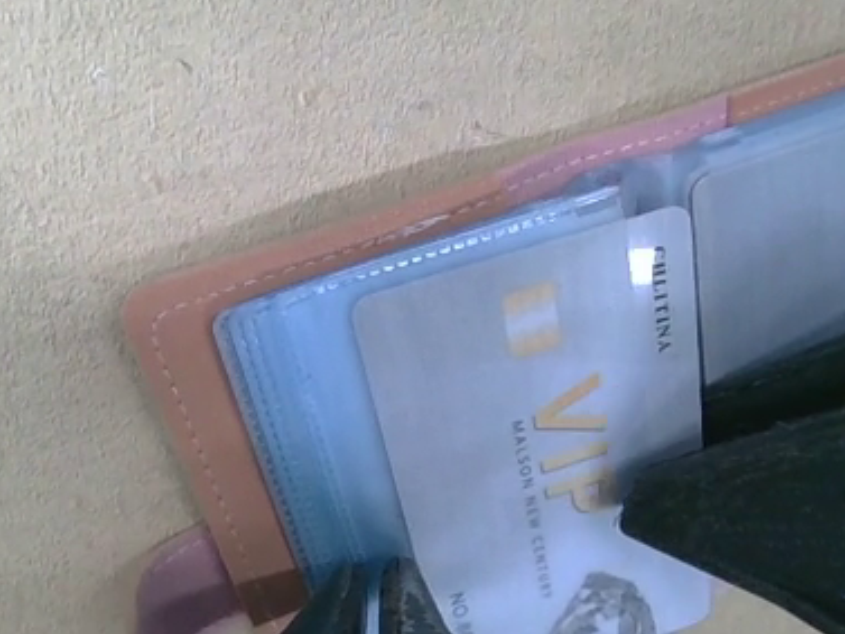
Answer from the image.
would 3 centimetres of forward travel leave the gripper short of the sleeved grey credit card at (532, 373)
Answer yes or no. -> no
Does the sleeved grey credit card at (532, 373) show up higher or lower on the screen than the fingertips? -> higher
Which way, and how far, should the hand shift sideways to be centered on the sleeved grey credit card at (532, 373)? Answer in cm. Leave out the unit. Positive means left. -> -2.6
